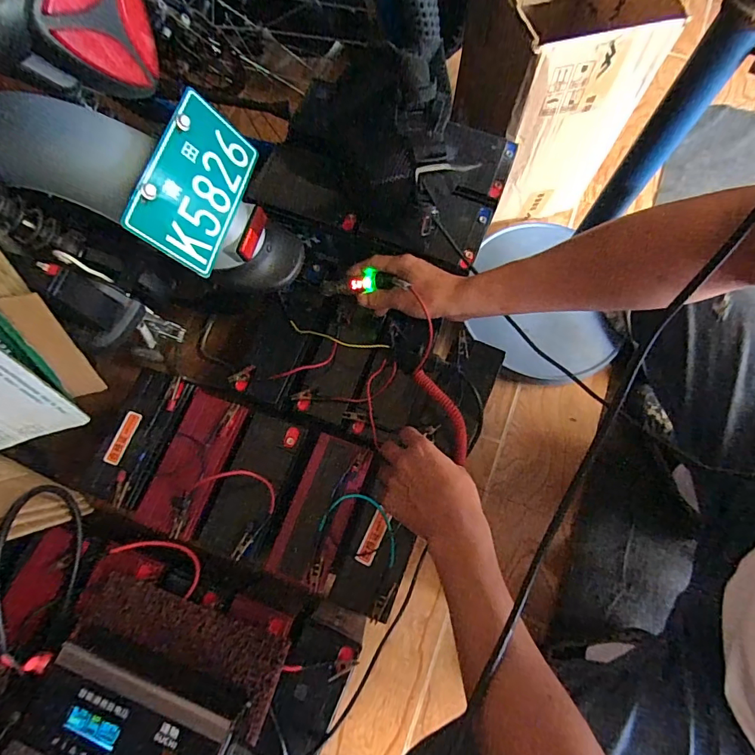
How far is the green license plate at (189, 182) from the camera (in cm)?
44.2
